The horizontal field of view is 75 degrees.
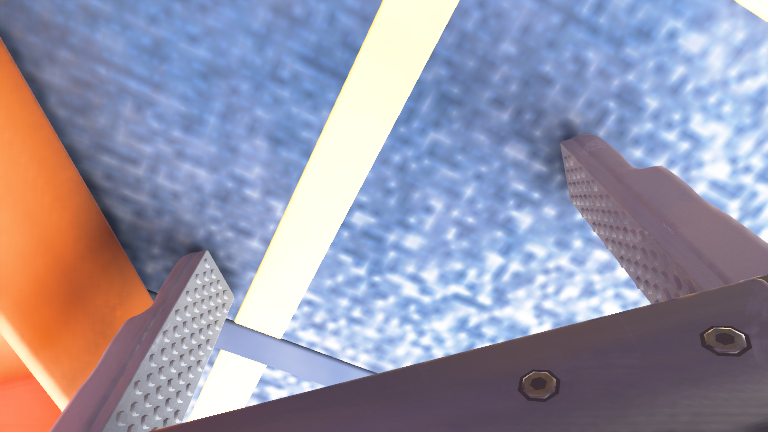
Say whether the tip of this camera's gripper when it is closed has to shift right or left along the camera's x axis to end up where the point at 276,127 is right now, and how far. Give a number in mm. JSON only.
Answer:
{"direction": "left", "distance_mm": 31}

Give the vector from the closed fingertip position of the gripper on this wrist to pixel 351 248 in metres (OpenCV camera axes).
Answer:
(-0.011, 0.008, 0.007)

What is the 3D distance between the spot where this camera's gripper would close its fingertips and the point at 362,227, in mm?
8

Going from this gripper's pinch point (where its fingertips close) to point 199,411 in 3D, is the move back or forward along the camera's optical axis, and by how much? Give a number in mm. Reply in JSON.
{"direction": "forward", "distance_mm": 39}

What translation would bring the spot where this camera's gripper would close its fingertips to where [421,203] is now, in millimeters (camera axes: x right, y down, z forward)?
(11, -7, 0)

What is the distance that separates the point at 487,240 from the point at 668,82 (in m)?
0.068

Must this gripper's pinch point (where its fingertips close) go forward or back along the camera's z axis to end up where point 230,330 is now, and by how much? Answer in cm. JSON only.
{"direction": "forward", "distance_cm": 2.0}

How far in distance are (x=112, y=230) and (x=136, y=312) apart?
2.6cm

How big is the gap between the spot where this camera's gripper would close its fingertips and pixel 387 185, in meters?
0.012

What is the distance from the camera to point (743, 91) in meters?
0.141

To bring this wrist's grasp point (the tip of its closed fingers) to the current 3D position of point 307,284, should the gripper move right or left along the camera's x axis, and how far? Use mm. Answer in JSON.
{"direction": "left", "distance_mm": 26}

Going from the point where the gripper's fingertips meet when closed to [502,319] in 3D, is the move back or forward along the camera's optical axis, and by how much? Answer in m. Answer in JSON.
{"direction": "forward", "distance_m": 0.021}

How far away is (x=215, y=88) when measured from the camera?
13.9 centimetres

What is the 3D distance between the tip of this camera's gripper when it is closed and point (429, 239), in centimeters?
1.6

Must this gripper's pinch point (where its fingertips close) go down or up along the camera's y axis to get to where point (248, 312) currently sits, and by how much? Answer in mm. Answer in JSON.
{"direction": "down", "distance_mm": 30}

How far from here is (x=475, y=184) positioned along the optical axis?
15.3cm

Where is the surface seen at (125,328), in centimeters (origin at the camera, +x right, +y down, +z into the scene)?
(-6.6, 2.9, 12.9)

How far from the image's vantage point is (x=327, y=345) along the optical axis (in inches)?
7.15

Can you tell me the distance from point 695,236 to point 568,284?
8.3cm

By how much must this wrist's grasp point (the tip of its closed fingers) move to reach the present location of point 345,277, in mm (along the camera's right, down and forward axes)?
(-13, 18, 12)
